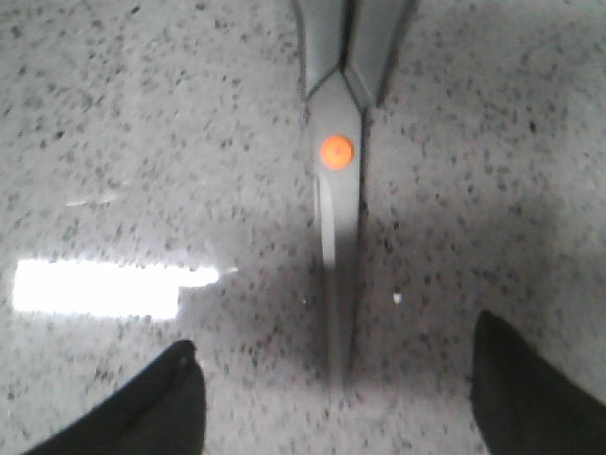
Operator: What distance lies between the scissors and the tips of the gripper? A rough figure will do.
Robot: About 10 centimeters.
